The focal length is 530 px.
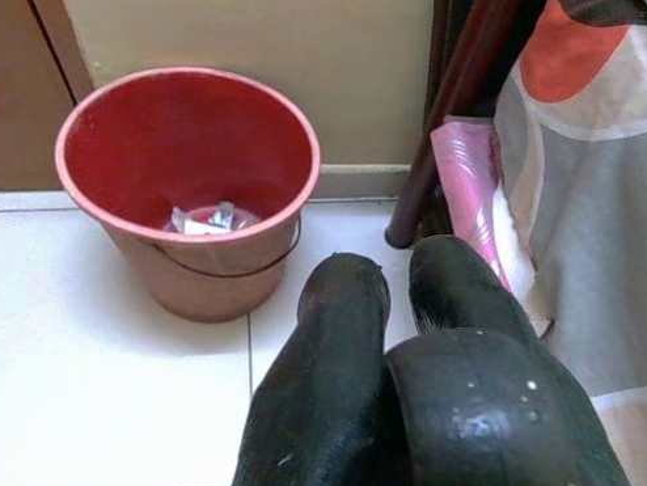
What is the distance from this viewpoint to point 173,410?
0.719m

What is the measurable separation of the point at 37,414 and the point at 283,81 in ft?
1.774

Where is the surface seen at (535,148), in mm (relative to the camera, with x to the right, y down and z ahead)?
(195, -87, 474)

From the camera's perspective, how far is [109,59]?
676 mm

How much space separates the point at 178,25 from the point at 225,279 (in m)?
0.308

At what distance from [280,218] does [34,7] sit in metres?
0.361

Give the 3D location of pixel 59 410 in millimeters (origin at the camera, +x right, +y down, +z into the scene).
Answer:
(-343, 219, 716)

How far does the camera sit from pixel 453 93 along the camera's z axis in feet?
1.989

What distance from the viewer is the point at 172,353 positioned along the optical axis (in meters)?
0.761

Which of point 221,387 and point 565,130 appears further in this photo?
point 221,387

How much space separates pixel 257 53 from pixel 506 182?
35.2 cm

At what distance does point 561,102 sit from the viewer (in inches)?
17.05

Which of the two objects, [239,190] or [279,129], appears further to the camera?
[239,190]

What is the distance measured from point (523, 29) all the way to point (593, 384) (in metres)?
0.350

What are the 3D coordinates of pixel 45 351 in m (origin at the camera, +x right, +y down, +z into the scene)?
(-0.381, 0.149, 0.757)

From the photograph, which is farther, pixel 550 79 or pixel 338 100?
pixel 338 100

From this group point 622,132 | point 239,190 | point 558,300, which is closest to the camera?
point 622,132

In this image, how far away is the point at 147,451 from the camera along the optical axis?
0.691 m

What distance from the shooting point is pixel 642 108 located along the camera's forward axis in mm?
355

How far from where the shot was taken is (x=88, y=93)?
0.720 m

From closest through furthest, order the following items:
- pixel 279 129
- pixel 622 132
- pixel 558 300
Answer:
pixel 622 132
pixel 558 300
pixel 279 129

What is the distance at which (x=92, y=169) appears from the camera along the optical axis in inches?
26.22

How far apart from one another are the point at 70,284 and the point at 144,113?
290 millimetres
